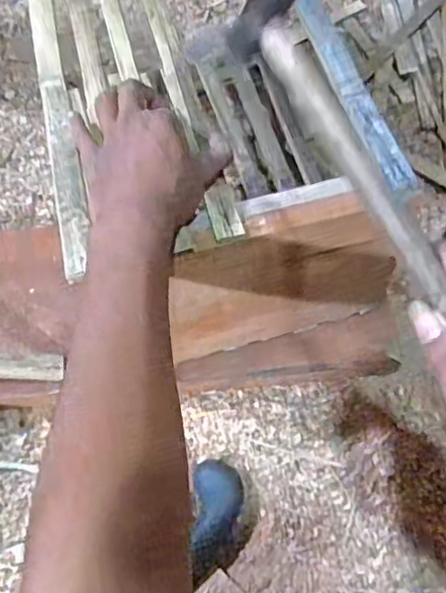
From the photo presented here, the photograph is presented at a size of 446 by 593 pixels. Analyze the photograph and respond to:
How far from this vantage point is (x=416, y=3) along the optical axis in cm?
91.2

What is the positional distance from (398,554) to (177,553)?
1.166 ft

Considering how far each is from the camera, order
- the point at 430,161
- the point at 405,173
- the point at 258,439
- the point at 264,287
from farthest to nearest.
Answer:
the point at 430,161, the point at 258,439, the point at 264,287, the point at 405,173

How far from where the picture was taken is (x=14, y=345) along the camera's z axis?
0.63 meters

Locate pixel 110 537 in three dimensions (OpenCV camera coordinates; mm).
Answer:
(-46, 98, 250)

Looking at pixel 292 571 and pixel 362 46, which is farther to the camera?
pixel 362 46

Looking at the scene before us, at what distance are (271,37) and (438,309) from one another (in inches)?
6.11

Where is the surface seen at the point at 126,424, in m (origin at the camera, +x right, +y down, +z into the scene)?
(-0.046, 0.061, 0.290)

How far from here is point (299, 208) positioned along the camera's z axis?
45.9cm

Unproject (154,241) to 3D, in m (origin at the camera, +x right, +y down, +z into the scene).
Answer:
(-0.043, -0.035, 0.380)

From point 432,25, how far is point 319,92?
713 millimetres

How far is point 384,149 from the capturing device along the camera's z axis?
46.9 centimetres

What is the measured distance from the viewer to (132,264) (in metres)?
0.35

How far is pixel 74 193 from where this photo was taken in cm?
45.9

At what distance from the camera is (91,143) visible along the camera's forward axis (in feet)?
1.52

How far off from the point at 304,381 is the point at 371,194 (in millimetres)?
369

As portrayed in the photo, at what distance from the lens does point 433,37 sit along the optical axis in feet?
2.84

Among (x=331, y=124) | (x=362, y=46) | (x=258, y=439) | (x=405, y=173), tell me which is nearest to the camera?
(x=331, y=124)

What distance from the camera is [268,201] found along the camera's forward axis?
462mm

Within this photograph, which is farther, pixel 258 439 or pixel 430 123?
pixel 430 123

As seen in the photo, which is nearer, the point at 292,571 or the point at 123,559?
the point at 123,559

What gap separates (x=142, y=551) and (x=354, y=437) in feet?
1.29
